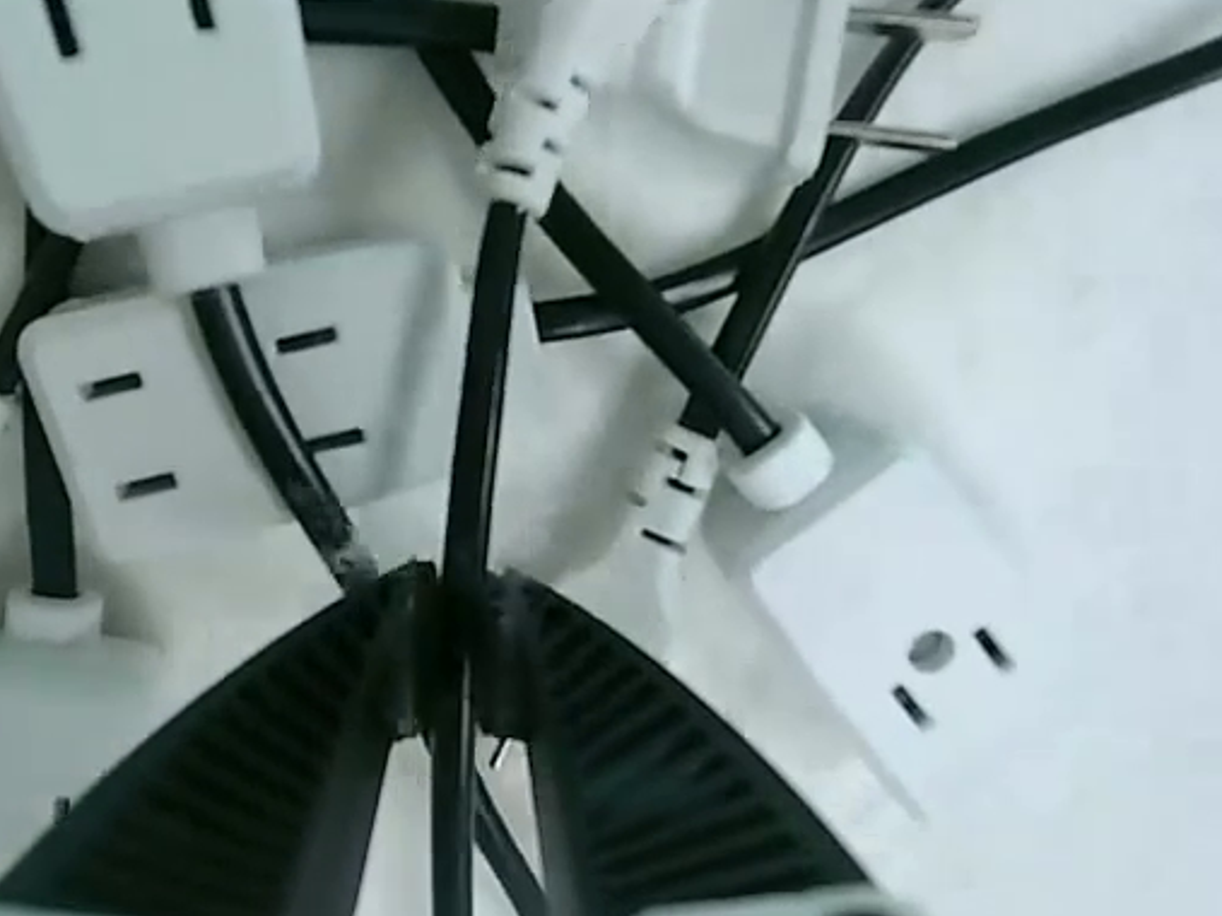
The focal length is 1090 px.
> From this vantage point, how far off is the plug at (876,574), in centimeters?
14.0cm
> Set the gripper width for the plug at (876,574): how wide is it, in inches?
1.1in
